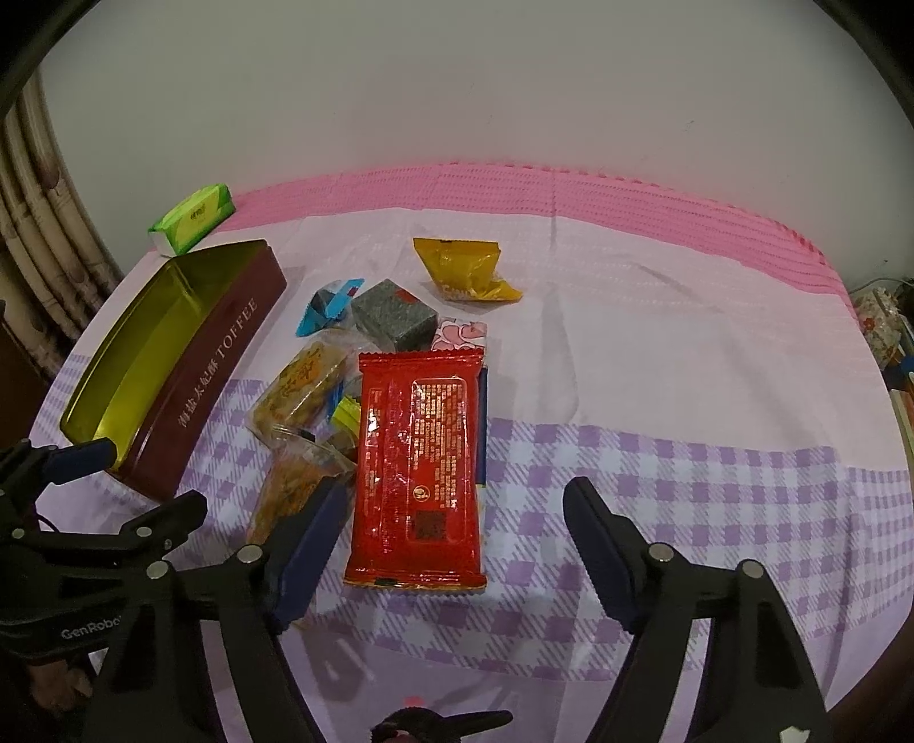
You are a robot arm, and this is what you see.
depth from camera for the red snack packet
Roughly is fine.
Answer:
143 mm
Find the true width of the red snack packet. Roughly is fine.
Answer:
52 mm
